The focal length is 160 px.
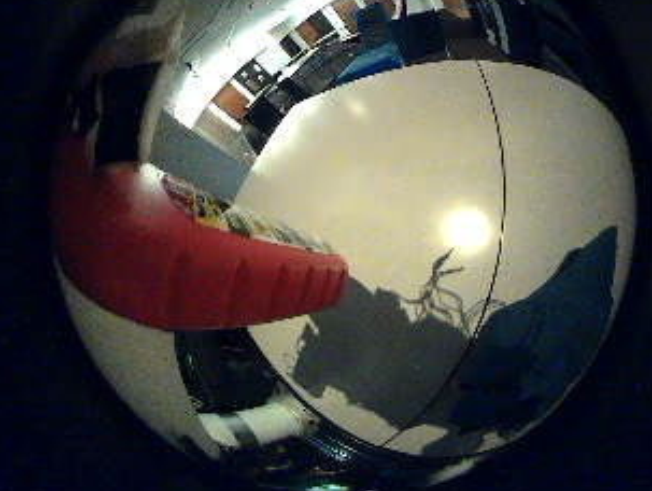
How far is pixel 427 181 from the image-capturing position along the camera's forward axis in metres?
0.213

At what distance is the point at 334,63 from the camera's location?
7.384 feet

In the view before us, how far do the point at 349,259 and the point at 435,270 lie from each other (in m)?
0.137

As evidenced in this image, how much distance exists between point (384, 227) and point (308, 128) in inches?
22.33

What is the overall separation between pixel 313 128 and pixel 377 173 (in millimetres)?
433

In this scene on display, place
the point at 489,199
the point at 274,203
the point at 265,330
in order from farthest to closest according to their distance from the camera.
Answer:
the point at 274,203 > the point at 265,330 > the point at 489,199

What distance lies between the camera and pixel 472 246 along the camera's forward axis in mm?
156

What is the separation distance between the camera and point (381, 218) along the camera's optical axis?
25.4 cm

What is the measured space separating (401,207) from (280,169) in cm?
50.5

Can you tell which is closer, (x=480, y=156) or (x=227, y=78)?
(x=480, y=156)

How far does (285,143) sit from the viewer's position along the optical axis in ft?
2.105

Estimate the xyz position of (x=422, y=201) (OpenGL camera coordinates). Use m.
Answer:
(0.148, 0.061, -0.213)

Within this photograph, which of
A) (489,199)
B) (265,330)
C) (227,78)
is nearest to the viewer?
(489,199)

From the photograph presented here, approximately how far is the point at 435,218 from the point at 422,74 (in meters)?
0.480

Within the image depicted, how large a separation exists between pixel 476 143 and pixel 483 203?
0.382 feet

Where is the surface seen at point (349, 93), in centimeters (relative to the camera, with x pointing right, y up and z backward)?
(8.2, 59.2, -45.2)

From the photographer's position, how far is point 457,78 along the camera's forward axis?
17.2 cm

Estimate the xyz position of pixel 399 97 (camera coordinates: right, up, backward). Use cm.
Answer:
(19.5, 38.8, -28.7)

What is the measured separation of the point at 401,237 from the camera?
0.739 ft

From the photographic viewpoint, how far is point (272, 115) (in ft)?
5.545

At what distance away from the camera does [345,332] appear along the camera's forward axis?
244mm

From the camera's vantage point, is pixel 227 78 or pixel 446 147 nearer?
pixel 446 147

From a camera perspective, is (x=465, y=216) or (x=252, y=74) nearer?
(x=465, y=216)
